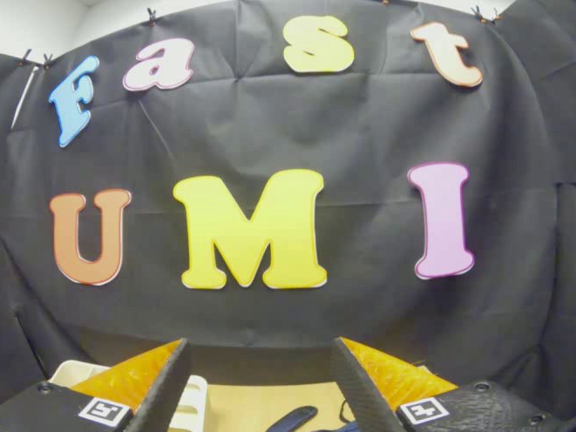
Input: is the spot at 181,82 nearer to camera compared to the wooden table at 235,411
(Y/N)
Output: N.
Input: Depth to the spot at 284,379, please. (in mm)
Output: 620 mm.
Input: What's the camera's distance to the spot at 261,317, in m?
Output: 0.621 m.
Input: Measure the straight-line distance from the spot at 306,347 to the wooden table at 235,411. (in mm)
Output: 264 mm.
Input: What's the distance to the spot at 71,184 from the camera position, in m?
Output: 0.664 m.
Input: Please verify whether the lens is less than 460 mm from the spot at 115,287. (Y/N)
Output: N.
